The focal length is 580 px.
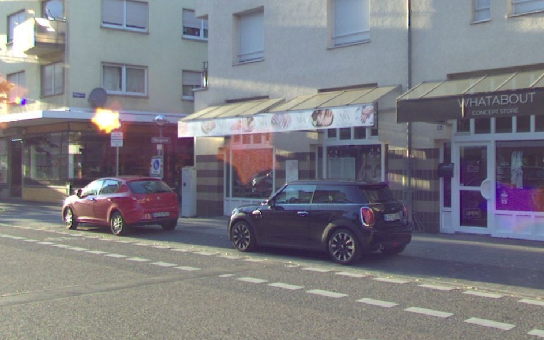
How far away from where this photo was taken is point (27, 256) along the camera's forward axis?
10.6 metres

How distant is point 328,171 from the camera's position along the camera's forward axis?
1629 cm

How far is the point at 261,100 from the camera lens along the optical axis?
17792 mm

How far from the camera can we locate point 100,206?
1500cm

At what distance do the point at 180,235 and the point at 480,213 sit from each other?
23.9ft

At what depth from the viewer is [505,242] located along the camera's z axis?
12285mm

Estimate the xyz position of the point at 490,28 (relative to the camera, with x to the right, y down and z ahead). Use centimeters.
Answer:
(490, -308, 1260)

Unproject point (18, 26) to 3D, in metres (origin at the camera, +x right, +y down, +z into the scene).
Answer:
(-13.02, -7.18, 30.34)

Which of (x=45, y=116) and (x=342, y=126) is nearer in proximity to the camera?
(x=342, y=126)

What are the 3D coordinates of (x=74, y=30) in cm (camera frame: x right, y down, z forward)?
(-890, -611, 2643)

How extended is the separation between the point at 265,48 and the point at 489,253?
9.63 m

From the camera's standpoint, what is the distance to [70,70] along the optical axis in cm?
2639

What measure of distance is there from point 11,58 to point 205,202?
56.0 ft

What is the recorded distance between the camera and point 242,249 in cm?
1131

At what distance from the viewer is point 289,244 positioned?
10.6m

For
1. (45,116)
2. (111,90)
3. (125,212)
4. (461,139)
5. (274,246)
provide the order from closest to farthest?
(274,246) < (461,139) < (125,212) < (45,116) < (111,90)

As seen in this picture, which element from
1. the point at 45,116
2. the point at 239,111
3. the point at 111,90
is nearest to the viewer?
the point at 239,111

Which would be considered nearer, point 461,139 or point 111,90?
point 461,139

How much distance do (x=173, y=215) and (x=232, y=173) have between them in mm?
4384

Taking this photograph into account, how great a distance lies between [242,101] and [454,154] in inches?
299

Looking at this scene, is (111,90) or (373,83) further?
(111,90)

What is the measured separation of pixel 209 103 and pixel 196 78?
10444 mm

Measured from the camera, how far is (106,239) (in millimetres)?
14116
